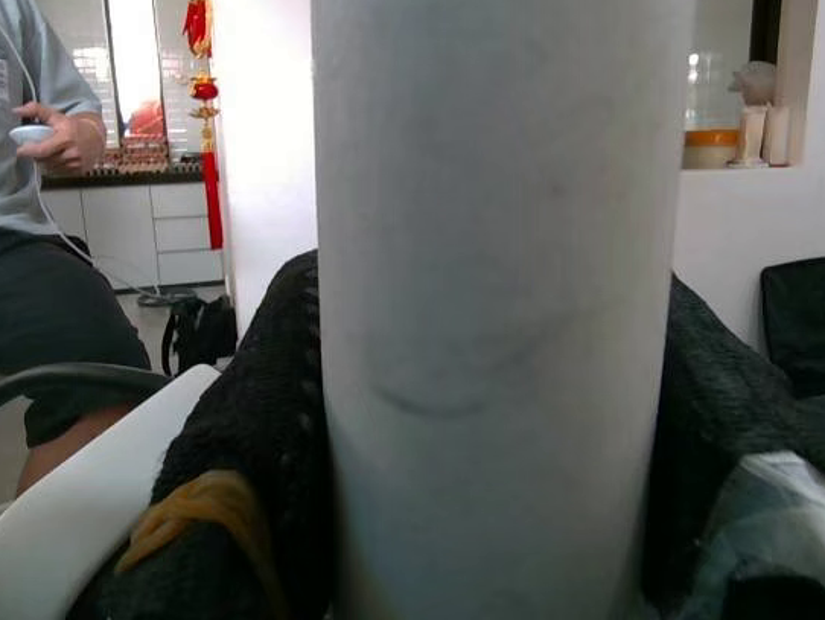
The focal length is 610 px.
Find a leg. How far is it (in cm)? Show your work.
Location: (507, 256)
Edges: (321, 254), (672, 254)
Apparent size = 672 − 321 = 351 px
Real size ≈ 3.3 cm
Depth = focal length × real size ÷ apparent size = 610 × 3.3 ÷ 351 = 5.7 cm
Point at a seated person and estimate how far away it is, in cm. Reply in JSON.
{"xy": [2, 194], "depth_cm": 99.5}
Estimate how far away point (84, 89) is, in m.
1.183
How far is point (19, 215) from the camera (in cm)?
98.1
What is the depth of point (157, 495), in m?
0.057
